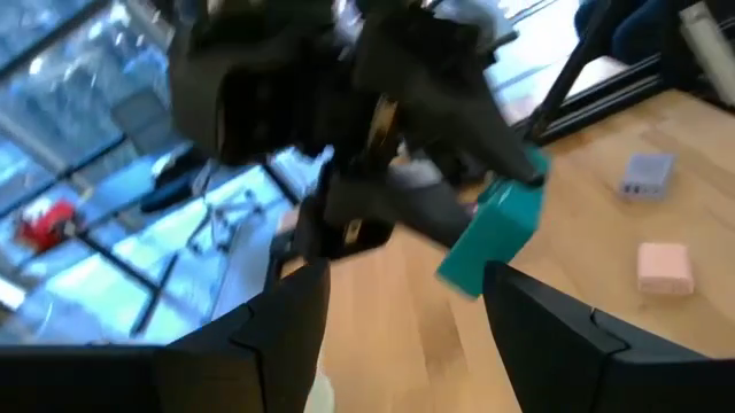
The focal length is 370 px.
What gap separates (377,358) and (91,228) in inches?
89.99

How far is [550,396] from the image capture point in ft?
0.237

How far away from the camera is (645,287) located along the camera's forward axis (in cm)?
37.8

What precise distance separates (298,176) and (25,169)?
10.075 feet

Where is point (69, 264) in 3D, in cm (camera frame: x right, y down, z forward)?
(-327.2, 58.8, 399.2)

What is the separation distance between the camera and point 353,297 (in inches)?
22.49

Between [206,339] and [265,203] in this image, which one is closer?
[206,339]

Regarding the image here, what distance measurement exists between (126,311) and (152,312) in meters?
0.335

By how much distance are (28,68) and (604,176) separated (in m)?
4.379

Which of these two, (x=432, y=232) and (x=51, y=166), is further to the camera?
(x=51, y=166)

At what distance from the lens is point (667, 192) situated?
1.447 feet

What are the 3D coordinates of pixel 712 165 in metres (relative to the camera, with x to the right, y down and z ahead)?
(0.407, -0.053, 0.438)

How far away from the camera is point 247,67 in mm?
144

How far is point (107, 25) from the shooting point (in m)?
3.034

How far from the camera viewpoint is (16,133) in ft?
11.300

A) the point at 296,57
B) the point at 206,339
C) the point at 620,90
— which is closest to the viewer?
the point at 206,339

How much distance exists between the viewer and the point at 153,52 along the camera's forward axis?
3.179 meters

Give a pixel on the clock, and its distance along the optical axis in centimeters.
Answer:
(494,234), 10.9 centimeters
